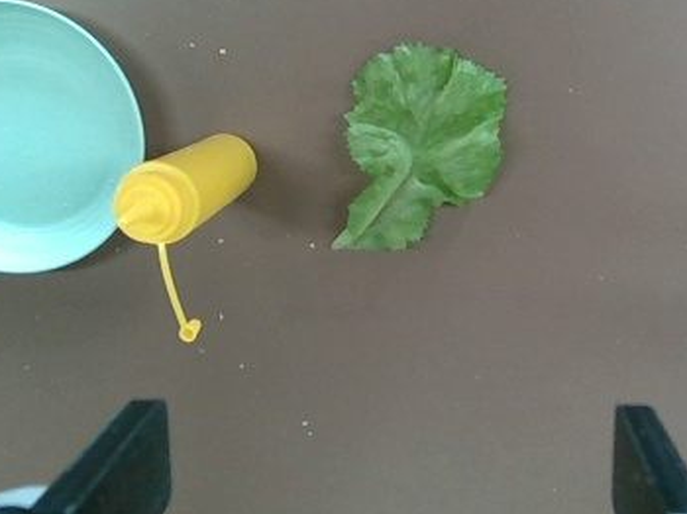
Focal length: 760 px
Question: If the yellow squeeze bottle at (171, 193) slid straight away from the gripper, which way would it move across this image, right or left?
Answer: left

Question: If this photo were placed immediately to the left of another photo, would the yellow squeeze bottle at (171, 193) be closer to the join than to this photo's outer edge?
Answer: no

